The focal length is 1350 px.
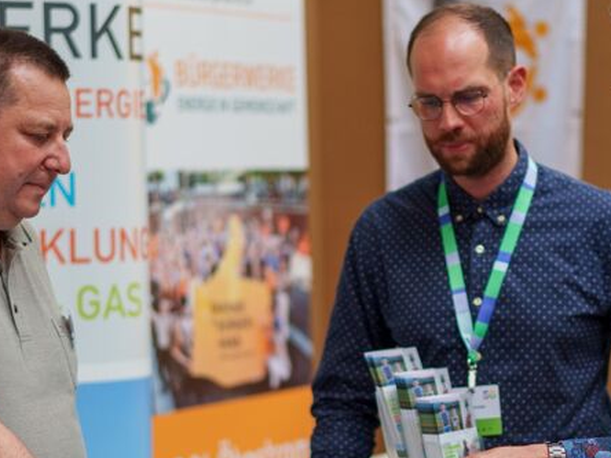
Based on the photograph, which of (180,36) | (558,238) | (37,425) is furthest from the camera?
(180,36)

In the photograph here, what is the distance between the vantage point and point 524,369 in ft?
8.40

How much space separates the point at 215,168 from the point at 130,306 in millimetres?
1327

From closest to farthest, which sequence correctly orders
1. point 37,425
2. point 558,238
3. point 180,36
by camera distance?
point 37,425
point 558,238
point 180,36

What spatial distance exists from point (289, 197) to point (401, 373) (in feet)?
8.19

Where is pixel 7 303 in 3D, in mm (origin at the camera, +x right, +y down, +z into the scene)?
(-501, 125, 2282)

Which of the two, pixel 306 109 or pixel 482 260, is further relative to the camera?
pixel 306 109

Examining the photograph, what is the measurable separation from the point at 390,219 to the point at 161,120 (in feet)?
5.52

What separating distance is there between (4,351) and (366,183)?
2.73m

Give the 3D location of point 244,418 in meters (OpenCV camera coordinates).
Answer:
(-0.21, 0.65, 4.63)

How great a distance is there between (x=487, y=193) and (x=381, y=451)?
2.31 meters

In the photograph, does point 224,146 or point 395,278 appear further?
point 224,146

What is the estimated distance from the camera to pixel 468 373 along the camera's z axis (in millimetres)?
2572

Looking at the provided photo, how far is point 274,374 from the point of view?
4.76 m

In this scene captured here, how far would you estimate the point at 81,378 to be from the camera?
3164 mm

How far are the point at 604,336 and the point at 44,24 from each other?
4.53ft

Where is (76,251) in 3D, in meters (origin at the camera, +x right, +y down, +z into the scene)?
(-0.53, 0.05, 3.12)

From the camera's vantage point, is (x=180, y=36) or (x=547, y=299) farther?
(x=180, y=36)

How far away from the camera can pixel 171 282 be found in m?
4.38

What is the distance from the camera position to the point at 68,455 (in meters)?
2.30

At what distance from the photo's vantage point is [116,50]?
311 cm

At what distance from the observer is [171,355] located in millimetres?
4400

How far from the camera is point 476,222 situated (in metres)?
2.68
